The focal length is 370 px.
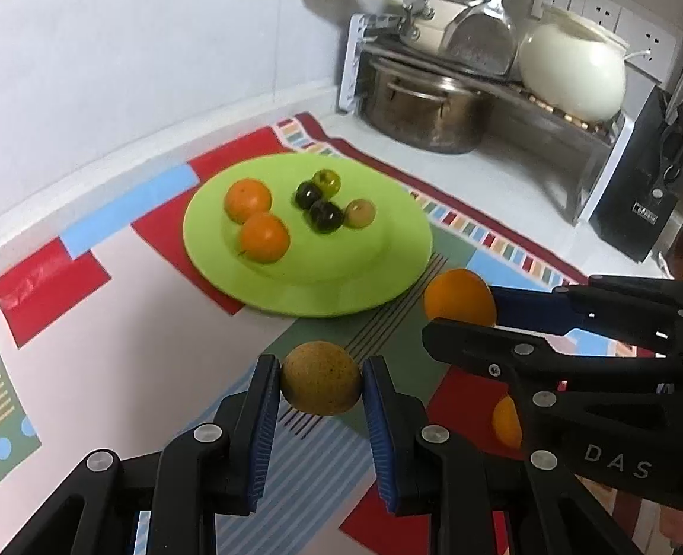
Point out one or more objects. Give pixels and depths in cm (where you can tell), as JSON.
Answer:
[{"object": "white jar", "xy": [570, 67], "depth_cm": 30.8}, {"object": "lime-green plate", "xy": [206, 232], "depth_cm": 29.1}, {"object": "patterned mat", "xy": [47, 404], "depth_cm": 17.9}, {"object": "speckled brown-yellow fruit", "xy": [321, 377], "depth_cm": 10.9}, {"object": "black appliance", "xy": [632, 191]}]

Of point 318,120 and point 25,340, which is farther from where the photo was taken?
point 318,120

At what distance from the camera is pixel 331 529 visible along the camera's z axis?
16.8 cm

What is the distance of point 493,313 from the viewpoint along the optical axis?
153 millimetres

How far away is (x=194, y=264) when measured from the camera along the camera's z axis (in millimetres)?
262

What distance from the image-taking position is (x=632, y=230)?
15.01 inches

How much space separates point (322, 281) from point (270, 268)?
0.144ft

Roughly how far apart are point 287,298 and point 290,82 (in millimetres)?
341

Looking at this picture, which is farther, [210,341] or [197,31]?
[197,31]

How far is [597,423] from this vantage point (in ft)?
0.23

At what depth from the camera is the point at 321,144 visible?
0.44 metres

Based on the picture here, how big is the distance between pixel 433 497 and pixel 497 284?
289 mm

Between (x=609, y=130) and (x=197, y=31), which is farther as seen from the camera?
(x=609, y=130)

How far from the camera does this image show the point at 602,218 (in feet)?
1.42

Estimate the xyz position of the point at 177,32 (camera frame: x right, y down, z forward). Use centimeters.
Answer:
(-15.7, -24.0, 27.0)

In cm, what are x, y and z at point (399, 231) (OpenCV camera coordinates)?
(5.4, -4.2, 33.2)

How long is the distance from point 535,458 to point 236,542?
169mm

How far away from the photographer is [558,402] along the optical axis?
0.08 meters
